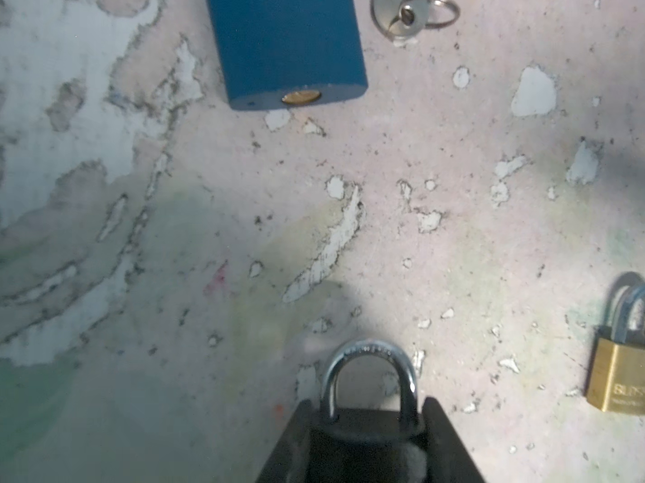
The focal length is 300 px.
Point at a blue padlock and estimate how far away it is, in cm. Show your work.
Position in the image: (280, 19)
Edges: (213, 30), (354, 5)
Size in pixels = √((354 - 213)² + (30 - 5)²) = 143 px
Actual size ≈ 3.6 cm
Distance from the camera = focal length × actual size / size in pixels = 300 × 3.6 / 143 = 7.6 cm
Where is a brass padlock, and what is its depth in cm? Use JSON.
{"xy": [626, 377], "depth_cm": 12.5}
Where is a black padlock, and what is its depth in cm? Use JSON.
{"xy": [368, 433], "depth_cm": 8.0}
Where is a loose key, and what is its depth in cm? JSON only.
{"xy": [396, 1], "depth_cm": 9.7}
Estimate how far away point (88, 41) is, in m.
0.076
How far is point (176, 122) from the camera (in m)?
0.082
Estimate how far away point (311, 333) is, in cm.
9.6
